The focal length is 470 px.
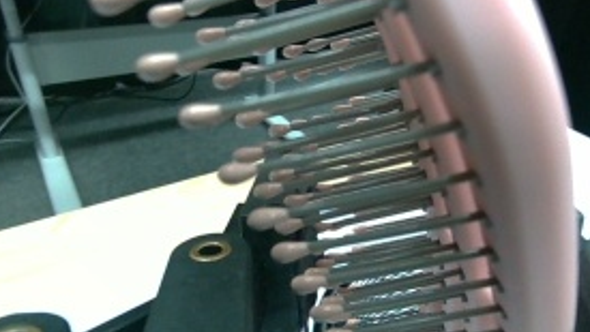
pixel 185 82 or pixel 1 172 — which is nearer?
pixel 1 172

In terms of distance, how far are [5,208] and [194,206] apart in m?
1.23

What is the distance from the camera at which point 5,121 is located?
5.653ft

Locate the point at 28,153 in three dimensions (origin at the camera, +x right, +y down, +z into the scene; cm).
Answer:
(-83.2, -3.6, 160.0)

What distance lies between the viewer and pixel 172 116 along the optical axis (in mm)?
1841

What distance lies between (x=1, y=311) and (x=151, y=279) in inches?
3.05

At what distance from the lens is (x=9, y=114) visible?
1758mm

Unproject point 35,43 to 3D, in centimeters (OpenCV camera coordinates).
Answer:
(-70.1, -33.1, 140.3)

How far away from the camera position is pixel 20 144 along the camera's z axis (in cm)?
163.8

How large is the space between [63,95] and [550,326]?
198.6 centimetres

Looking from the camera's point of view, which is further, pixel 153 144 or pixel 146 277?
pixel 153 144

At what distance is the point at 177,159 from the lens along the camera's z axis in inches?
63.02

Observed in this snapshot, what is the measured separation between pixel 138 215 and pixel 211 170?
47.68 inches

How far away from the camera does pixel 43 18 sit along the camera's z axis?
4.597 feet

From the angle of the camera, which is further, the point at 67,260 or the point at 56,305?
the point at 67,260

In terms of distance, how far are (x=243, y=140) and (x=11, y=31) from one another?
720 mm

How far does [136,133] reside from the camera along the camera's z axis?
67.96 inches

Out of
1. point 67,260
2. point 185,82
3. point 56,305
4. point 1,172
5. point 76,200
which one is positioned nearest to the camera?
point 56,305

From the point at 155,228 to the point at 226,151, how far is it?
52.39 inches

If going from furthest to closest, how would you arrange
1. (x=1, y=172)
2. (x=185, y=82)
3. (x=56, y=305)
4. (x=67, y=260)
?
1. (x=185, y=82)
2. (x=1, y=172)
3. (x=67, y=260)
4. (x=56, y=305)

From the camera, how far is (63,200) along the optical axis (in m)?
1.37

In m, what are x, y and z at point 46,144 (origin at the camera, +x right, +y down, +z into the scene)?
(-0.732, -0.060, 1.503)

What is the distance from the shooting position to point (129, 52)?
1563 mm
